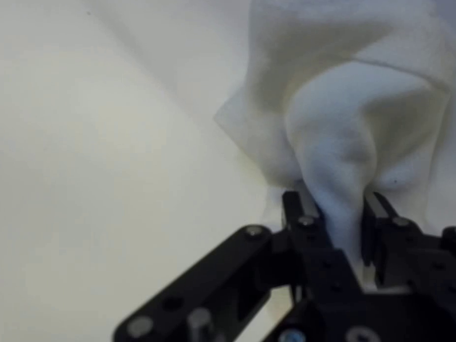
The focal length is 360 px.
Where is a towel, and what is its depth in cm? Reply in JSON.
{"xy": [332, 113], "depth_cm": 13.8}
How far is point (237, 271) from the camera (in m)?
0.10
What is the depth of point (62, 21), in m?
0.18
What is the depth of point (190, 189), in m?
0.21
